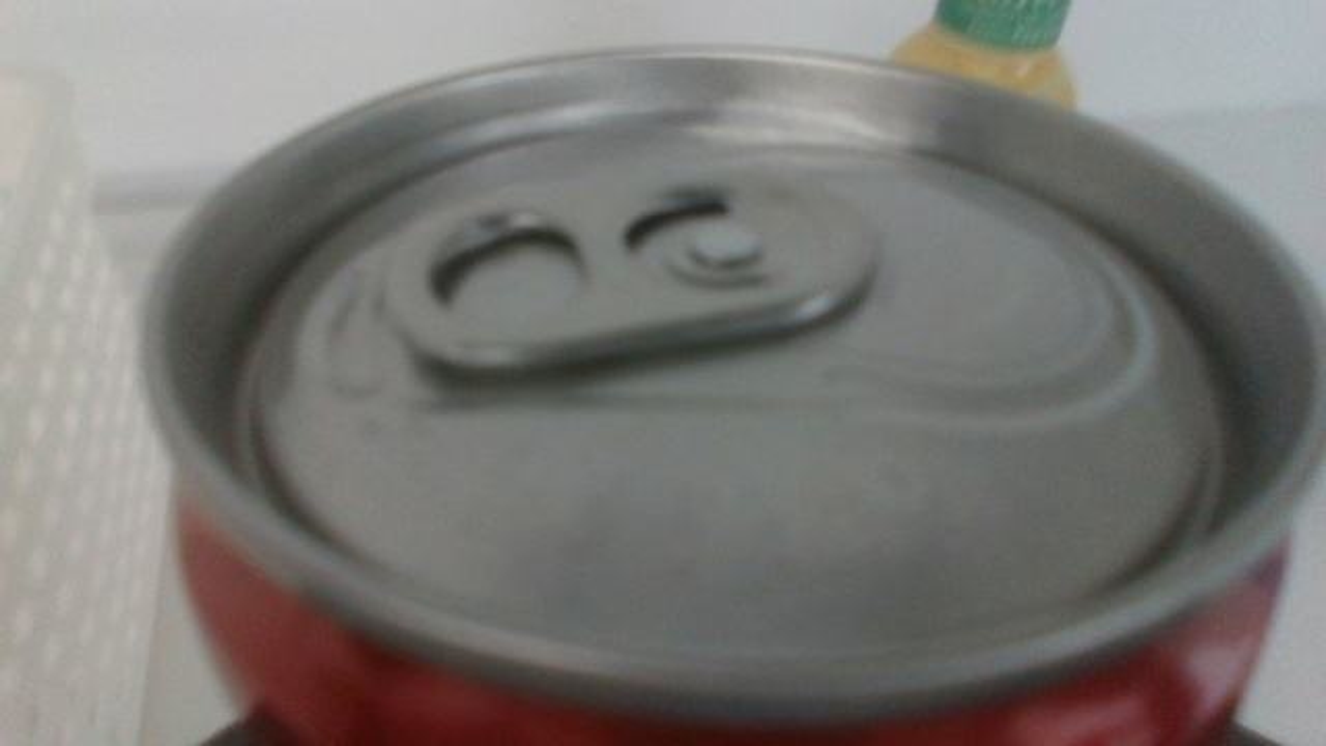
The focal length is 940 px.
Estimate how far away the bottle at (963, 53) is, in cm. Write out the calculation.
Physical size ≈ 5.2 cm
Edge pixels: (894, 53), (1059, 53)
Apparent size = 1059 − 894 = 165 px
Depth = focal length × physical size / apparent size = 940 × 5.2 / 165 = 29.6 cm
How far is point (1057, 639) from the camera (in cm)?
22.7
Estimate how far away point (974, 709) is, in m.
0.092
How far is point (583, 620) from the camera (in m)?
0.213
